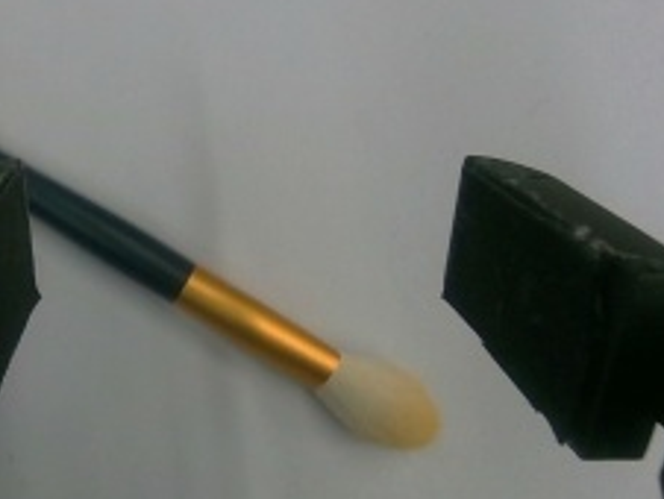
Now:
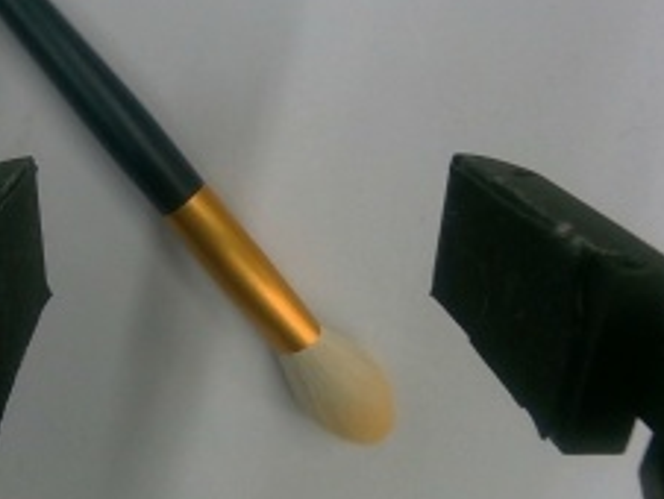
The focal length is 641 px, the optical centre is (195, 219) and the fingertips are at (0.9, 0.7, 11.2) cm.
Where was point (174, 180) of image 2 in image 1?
[170, 269]
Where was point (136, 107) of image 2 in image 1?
[118, 221]
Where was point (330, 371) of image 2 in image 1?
[363, 387]
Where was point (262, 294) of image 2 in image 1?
[277, 339]
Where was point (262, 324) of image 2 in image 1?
[286, 366]
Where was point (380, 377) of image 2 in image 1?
[410, 378]
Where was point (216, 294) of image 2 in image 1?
[236, 353]
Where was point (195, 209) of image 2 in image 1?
[196, 288]
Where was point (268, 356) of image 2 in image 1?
[303, 394]
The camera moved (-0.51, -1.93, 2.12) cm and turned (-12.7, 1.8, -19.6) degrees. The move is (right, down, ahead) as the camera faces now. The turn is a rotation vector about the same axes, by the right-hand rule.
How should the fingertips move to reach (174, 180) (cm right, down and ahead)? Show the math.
Match in image 1: (170, 269)
Lens distortion: small
With the camera's turn undone = (170, 269) rotated by (12.7, -1.8, 19.6) degrees = (159, 114)
Disparity in y = 114 - 180 = -66 px
Pixels from centre = 114 - 219 = -105 px
Depth = (focal length · move down - pixels from centre · move ahead) / disparity = (641 · (-1.93) - (-105) · 2.12) / (-66) = (-1237.13 - (-222.6)) / (-66) = -1014.53 / (-66) = 15.4 cm
Right of the camera = (x - centre x) · depth / focal length = (174 - 195) · 15.4 / 641 = -0.5 cm
Down from the camera = (y - centre y) · depth / focal length = (180 - 219) · 15.4 / 641 = -0.9 cm
From the fingertips = (right, down, depth) - fingertips = (-0.5, -0.9, 15.4) - (0.9, 0.7, 11.2) = (-1.4, -1.6, 4.2) cm
Between the fingers? no
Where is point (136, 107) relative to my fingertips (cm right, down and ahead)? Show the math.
Match in image 1: (118, 221)
Lens distortion: small
With the camera's turn undone = (118, 221) rotated by (12.7, -1.8, 19.6) degrees = (124, 48)
Disparity in y = 48 - 107 = -59 px
Pixels from centre = 48 - 219 = -171 px
Depth = (focal length · move down - pixels from centre · move ahead) / disparity = (641 · (-1.93) - (-171) · 2.12) / (-59) = (-1237.13 - (-362.52)) / (-59) = -874.61 / (-59) = 14.8 cm
Right of the camera = (x - centre x) · depth / focal length = (136 - 195) · 14.8 / 641 = -1.4 cm
Down from the camera = (y - centre y) · depth / focal length = (107 - 219) · 14.8 / 641 = -2.6 cm
From the fingertips = (right, down, depth) - fingertips = (-1.4, -2.6, 14.8) - (0.9, 0.7, 11.2) = (-2.3, -3.3, 3.6) cm
Between the fingers? no
